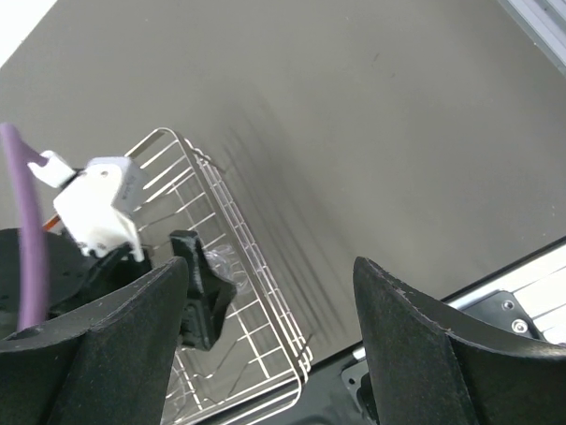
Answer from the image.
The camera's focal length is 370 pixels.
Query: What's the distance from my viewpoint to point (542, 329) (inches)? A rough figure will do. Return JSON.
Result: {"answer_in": 14}
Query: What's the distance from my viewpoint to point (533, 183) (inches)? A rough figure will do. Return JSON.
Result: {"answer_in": 14}
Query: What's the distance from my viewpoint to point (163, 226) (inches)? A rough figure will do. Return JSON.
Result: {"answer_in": 20}
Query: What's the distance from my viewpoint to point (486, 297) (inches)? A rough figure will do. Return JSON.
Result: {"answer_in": 14}
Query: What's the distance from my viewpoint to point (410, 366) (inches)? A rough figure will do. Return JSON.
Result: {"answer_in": 3}
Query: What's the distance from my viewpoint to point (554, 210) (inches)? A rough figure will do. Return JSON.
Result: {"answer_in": 14}
